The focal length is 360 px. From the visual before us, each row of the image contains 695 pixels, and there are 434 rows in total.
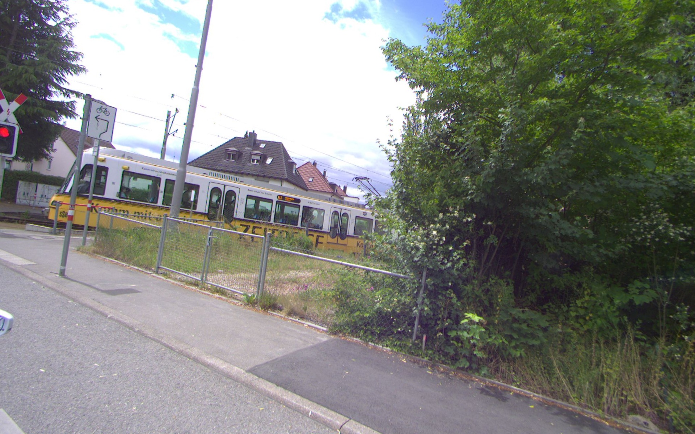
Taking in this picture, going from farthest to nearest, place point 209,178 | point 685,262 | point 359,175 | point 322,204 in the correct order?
point 359,175, point 322,204, point 209,178, point 685,262

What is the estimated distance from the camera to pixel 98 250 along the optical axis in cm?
850

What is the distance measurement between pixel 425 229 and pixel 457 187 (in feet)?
2.50

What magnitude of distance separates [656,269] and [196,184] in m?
17.0

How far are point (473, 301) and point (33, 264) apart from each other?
8.07 m

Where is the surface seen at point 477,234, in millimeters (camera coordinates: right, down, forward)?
(1667, 100, 4629)

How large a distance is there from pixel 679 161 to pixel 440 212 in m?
3.40

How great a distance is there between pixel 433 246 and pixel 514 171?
131 centimetres

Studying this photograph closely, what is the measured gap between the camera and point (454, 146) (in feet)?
15.9

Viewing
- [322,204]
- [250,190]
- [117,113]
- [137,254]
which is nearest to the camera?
[117,113]

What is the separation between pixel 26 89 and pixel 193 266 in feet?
67.9

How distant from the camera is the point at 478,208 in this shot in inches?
180

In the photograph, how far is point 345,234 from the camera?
22402 millimetres

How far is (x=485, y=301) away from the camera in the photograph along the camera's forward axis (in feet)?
14.2

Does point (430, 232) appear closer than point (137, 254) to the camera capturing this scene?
Yes

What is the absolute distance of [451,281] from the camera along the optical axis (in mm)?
4323

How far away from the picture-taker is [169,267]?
758 centimetres

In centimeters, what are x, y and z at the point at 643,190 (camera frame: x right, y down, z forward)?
(323, -38, 391)

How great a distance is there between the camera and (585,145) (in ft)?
12.3

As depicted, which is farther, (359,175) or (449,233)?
(359,175)

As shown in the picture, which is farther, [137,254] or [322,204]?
[322,204]

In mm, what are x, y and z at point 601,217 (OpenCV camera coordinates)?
(4510, -154, 6378)

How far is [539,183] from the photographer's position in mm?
3770
